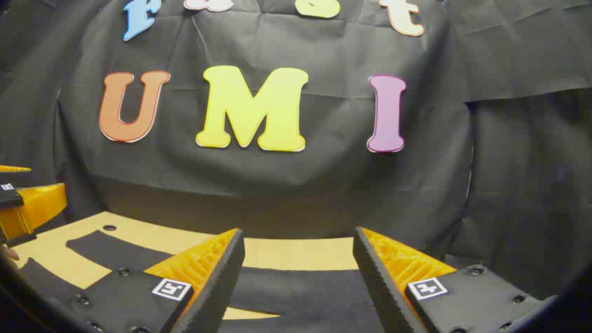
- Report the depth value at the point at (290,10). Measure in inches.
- ~26.6 inches
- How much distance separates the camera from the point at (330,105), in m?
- ~0.729 metres
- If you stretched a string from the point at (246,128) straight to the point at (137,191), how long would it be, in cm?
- ~48.0 centimetres
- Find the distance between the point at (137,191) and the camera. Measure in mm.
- ~658 millimetres
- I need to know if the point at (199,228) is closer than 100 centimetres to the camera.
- yep
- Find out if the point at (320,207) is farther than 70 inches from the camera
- nope
